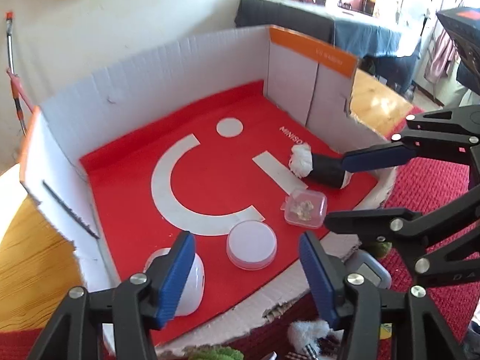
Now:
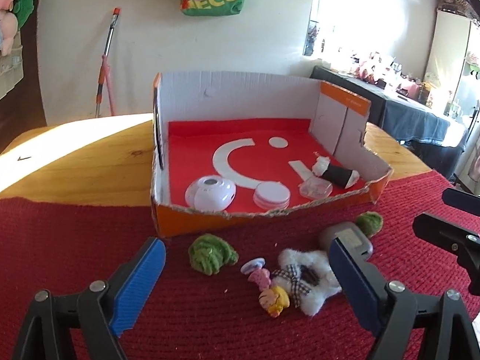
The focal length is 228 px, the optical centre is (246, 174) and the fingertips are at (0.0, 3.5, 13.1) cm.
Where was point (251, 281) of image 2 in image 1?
out of view
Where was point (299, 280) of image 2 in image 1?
out of view
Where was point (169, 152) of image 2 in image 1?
[96, 202]
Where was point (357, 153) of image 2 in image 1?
[343, 126]
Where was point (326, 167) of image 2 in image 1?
[310, 166]
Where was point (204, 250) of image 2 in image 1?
out of view
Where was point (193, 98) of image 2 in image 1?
[96, 114]
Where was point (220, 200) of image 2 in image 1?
[192, 296]
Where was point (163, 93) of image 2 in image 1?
[53, 127]
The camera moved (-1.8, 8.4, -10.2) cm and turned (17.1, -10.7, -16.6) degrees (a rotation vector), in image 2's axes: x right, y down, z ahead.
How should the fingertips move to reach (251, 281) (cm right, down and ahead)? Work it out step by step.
In image 1: out of view, so can't triangulate
Depth by eye ≈ 17.2 cm
Right of the camera ≈ 0.4 cm
Down from the camera ≈ 8.8 cm
From the fingertips = (right, down, depth) − fingertips = (0.4, 8.8, 17.2) − (0.0, 3.5, 13.1) = (0.4, 5.3, 4.1) cm
If I closed now, would that point be between the fingertips? no
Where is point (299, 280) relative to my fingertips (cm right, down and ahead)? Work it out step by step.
In image 1: out of view, so can't triangulate
Depth by eye ≈ 16.4 cm
Right of the camera ≈ 4.2 cm
Down from the camera ≈ 8.4 cm
From the fingertips = (right, down, depth) − fingertips = (4.2, 8.4, 16.4) − (0.0, 3.5, 13.1) = (4.2, 4.9, 3.3) cm
If I closed now, would that point be between the fingertips? no
